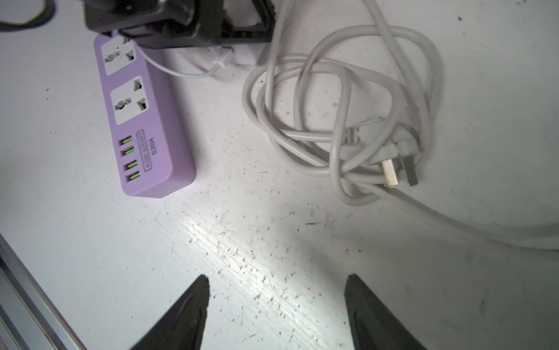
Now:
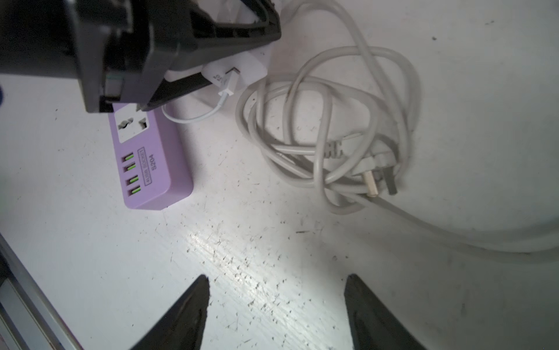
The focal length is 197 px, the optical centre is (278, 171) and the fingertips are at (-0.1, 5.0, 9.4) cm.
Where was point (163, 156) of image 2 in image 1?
[164, 140]
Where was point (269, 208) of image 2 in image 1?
[277, 198]
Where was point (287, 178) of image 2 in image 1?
[298, 166]
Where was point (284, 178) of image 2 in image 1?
[295, 166]
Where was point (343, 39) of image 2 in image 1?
[361, 17]
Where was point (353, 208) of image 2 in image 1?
[368, 199]
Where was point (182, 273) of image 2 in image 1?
[184, 264]
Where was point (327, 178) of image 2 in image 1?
[343, 166]
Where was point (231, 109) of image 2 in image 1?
[237, 90]
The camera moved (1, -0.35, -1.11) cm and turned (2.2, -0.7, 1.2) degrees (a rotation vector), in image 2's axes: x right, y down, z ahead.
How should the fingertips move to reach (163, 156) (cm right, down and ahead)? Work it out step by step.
Match in image 1: (164, 140)
Lens distortion: small
Corrected for the turn = (164, 140) rotated by (-2.2, 0.7, -1.2) degrees = (167, 150)
Parallax in y = 150 - 156 = -6 px, too small to triangulate
Depth ~ 17.3 cm
Right of the camera = (x - centre x) * depth / focal length = (163 - 278) * 17.3 / 197 = -10.1 cm
Down from the camera = (y - centre y) * depth / focal length = (156 - 171) * 17.3 / 197 = -1.3 cm
Offset = (right, down, depth) - fingertips = (-10.1, -1.3, 17.3) - (-0.1, 5.0, 9.4) = (-10.0, -6.3, 7.9) cm
Between the fingers? no
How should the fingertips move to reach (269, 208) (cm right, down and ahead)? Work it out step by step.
Match in image 1: (277, 198)
Lens distortion: small
Corrected for the turn = (277, 198) rotated by (-2.2, 0.7, -1.2) degrees = (280, 206)
Parallax in x = 280 - 269 = 11 px
Pixels from centre = 280 - 278 = 2 px
Depth = (focal length * move right - pixels from centre * move ahead) / parallax = (197 * 1 - 2 * (-1.11)) / 11 = (197 - (-2.22)) / 11 = 199.22 / 11 = 18.1 cm
Right of the camera ~ -0.9 cm
Down from the camera ~ 3.1 cm
Offset = (right, down, depth) - fingertips = (-0.9, 3.1, 18.1) - (-0.1, 5.0, 9.4) = (-0.8, -1.9, 8.7) cm
Between the fingers? no
